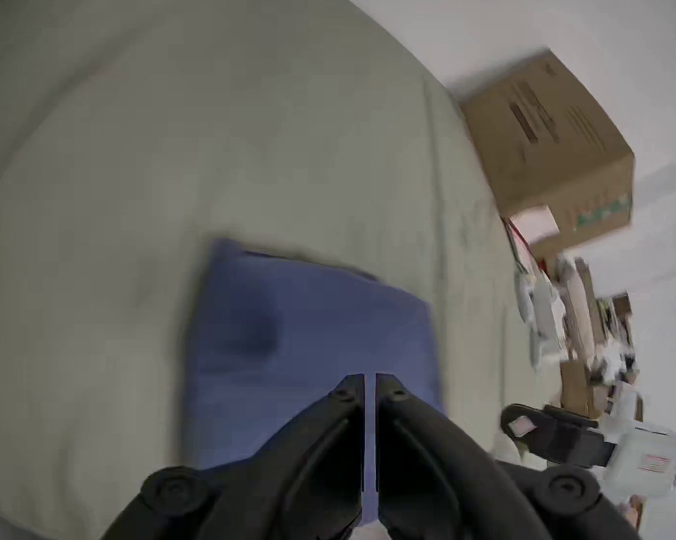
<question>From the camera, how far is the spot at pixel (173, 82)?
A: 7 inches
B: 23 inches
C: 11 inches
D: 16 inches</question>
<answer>A</answer>
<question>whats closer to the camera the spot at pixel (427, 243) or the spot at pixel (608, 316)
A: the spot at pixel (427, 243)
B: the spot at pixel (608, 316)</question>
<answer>A</answer>
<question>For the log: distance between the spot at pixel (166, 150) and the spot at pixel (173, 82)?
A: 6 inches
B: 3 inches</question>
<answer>B</answer>
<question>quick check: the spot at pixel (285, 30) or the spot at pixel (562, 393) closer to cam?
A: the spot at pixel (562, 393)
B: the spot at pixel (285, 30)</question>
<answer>B</answer>
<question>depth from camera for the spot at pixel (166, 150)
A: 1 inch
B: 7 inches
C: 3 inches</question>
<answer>B</answer>
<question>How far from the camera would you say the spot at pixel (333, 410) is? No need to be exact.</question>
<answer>3 inches</answer>
